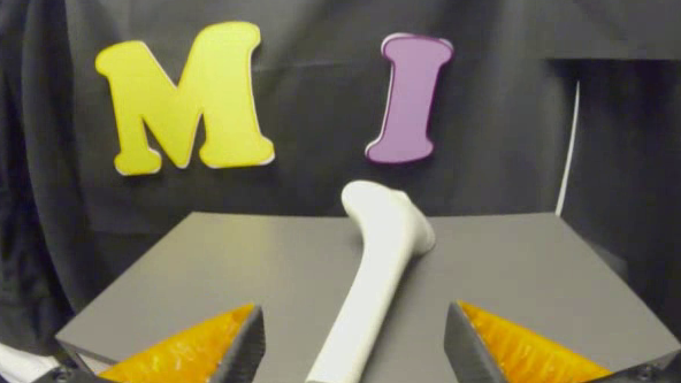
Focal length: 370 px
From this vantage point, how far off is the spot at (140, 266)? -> 36.9 centimetres or so.
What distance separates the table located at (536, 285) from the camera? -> Approximately 29.1 centimetres.
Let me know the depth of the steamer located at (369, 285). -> The steamer located at (369, 285) sits about 26.3 centimetres away.
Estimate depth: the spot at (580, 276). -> Its depth is about 29.0 centimetres.
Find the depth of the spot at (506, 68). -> Close to 60.3 centimetres.
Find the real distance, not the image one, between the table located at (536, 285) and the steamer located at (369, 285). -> 15.8 centimetres or so.
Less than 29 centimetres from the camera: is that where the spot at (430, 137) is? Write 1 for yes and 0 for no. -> 0
